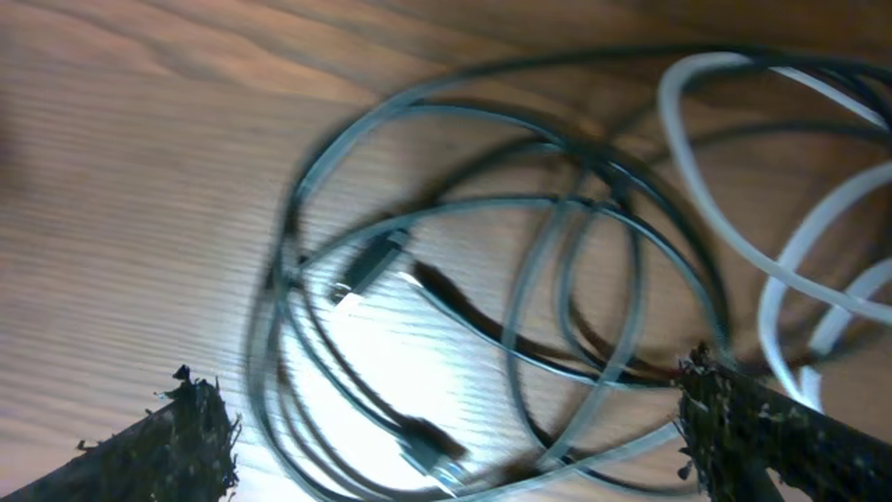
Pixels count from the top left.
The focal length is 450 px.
Hey, how wide's the small plug at column 432, row 451, in centimetres? A rough figure will do. Answer: 2 cm
How long is it, the small plug at column 432, row 451, in centimetres? A rough figure will do. Answer: 4 cm
